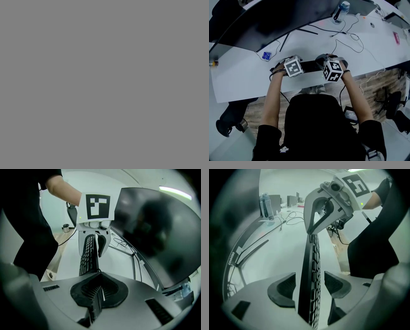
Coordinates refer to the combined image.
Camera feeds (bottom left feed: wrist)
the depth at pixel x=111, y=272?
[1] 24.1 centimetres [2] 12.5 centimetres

[1] 24.1 centimetres

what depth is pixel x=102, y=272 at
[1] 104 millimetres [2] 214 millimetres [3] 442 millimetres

[1] 104 millimetres

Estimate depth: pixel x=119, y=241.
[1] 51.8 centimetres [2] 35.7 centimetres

[1] 51.8 centimetres

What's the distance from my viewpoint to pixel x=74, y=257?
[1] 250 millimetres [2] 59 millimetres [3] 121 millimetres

[1] 250 millimetres

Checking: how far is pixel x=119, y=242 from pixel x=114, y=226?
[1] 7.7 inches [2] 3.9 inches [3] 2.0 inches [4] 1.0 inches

[1] 7.7 inches

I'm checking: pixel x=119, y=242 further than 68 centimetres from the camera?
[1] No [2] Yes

[1] No

